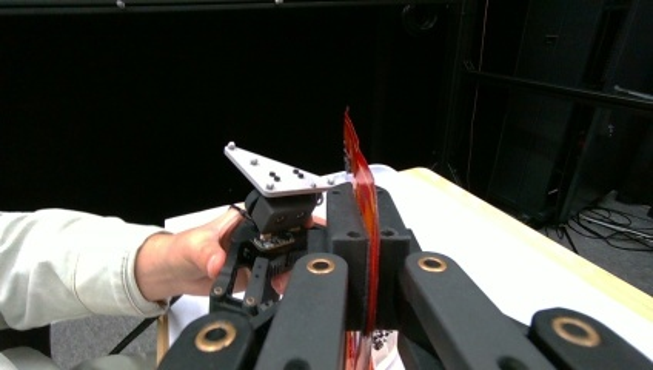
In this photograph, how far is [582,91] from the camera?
40.21 inches

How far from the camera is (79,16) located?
0.940m

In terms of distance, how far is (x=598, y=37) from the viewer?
1.244 metres

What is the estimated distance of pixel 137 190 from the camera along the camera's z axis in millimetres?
1205

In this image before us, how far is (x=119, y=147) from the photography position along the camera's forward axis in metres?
1.119

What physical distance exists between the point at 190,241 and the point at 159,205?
3.687ft

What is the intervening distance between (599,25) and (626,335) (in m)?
1.329

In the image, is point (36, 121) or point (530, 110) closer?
point (36, 121)

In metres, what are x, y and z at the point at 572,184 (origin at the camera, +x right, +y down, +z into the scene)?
(1.098, -0.009, 1.475)

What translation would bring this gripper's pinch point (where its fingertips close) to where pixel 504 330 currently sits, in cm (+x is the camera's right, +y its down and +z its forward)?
(2.0, 1.5, -5.9)

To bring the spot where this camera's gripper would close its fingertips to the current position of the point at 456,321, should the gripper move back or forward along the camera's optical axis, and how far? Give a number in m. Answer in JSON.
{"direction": "back", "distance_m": 0.057}

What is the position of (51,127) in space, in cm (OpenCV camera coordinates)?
(-83.9, -18.1, 101.6)

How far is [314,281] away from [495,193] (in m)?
1.886

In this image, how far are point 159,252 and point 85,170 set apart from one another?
3.411 feet

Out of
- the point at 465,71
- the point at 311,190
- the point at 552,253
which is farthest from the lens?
the point at 465,71

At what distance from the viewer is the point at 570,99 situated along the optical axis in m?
1.054

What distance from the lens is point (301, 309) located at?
58mm

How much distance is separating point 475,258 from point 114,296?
1.477 feet

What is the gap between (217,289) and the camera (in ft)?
0.728

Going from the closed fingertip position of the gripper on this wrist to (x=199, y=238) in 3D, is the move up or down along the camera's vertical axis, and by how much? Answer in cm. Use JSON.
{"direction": "down", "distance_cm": 3.4}

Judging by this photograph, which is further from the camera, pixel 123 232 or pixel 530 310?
pixel 530 310

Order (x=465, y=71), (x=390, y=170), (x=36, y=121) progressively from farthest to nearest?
(x=465, y=71), (x=36, y=121), (x=390, y=170)

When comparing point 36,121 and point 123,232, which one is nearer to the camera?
point 123,232

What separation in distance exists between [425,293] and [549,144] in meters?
1.730

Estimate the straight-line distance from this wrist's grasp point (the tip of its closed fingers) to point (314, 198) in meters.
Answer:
0.163

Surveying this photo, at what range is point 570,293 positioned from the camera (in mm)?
417

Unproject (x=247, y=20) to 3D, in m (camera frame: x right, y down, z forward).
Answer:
(-0.267, -0.566, 1.139)
